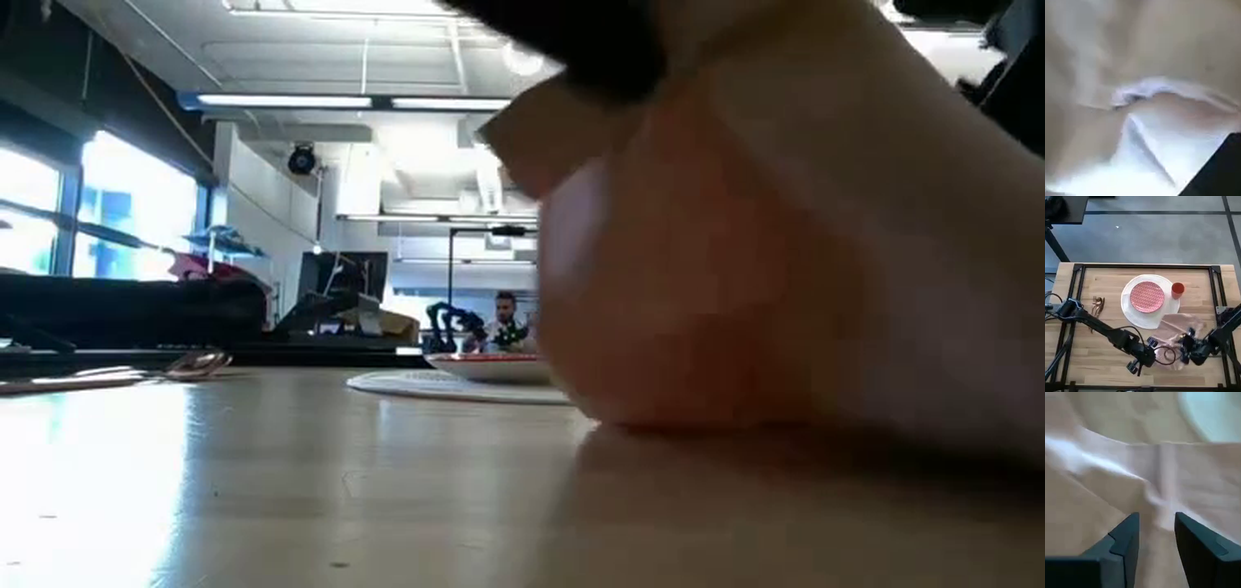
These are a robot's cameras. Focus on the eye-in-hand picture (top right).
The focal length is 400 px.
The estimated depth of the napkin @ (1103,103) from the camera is 21.9 cm.
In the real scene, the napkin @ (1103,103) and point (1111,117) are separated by 0.9 cm, point to point.
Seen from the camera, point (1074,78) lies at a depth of 22.7 cm.
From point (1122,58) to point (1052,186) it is 7.4 cm.
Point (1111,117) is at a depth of 21.5 cm.
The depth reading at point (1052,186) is 21.6 cm.
